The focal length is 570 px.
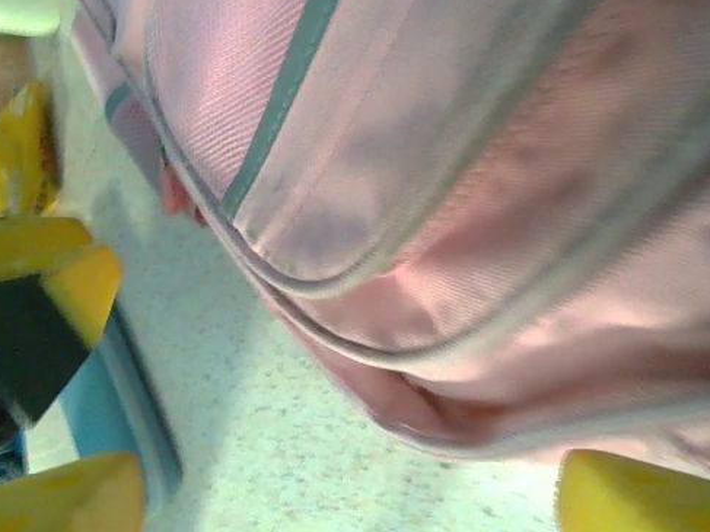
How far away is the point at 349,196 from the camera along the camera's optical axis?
148mm

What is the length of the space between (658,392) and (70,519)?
117mm

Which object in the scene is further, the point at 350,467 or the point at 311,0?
the point at 350,467

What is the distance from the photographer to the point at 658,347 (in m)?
0.128

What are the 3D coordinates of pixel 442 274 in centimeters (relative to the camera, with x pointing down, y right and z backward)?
(0.2, 2.2, -14.5)

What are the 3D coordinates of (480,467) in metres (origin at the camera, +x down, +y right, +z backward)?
(0.081, 0.050, -0.229)

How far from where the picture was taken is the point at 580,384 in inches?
5.58

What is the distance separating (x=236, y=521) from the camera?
352mm

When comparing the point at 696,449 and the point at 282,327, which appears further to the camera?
the point at 282,327

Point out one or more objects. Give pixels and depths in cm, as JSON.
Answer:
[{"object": "bag", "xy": [500, 147], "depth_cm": 12.7}]

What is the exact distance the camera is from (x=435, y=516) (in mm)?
247

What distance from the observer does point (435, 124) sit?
128 mm

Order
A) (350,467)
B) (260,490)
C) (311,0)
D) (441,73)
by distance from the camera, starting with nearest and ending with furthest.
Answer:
(441,73) < (311,0) < (350,467) < (260,490)

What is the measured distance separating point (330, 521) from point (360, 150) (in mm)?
220

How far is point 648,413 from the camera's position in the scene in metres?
0.126

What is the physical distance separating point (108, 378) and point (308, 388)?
0.186 m

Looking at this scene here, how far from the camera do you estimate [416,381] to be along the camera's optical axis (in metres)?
0.183

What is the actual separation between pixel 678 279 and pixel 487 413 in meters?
0.064
